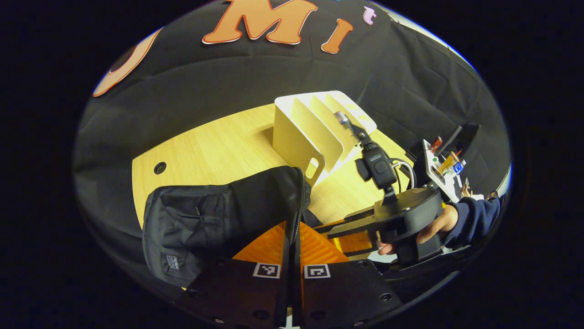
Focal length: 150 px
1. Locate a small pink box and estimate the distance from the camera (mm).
I can't spot any small pink box.
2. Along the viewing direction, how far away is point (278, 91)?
It's roughly 645 millimeters from the lens.
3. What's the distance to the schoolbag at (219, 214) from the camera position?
Around 309 millimeters.
